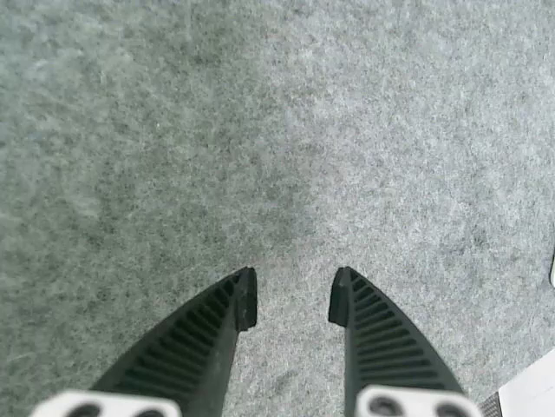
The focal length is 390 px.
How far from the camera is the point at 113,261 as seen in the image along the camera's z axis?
0.467ft

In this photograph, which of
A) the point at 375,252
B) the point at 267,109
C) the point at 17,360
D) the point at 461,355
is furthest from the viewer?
the point at 461,355

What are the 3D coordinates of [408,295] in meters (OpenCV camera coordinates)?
(0.068, 0.047, 0.213)

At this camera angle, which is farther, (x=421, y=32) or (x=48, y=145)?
(x=421, y=32)

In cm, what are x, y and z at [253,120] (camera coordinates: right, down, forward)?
(-1.3, -3.8, 16.6)

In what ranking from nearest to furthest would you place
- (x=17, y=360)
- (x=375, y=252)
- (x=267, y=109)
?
(x=17, y=360)
(x=267, y=109)
(x=375, y=252)

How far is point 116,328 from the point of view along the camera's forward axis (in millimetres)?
144

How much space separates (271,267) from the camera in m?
0.172

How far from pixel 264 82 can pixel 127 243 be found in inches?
3.40

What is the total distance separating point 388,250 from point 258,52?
116 millimetres

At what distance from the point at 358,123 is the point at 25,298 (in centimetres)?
15.5

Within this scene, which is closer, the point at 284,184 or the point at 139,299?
the point at 139,299

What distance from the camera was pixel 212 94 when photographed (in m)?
0.158

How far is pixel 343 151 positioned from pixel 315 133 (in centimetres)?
1.8

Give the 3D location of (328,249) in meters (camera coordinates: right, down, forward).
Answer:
(0.021, 0.020, 0.186)

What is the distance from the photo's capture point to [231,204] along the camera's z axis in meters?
0.163

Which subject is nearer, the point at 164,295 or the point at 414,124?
the point at 164,295

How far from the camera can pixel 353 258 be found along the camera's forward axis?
0.193 meters

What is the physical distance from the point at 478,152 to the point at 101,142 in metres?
0.205

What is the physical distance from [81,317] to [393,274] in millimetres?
146

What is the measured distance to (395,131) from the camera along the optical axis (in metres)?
0.203

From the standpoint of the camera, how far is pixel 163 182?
0.491ft

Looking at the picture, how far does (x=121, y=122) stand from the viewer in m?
0.142
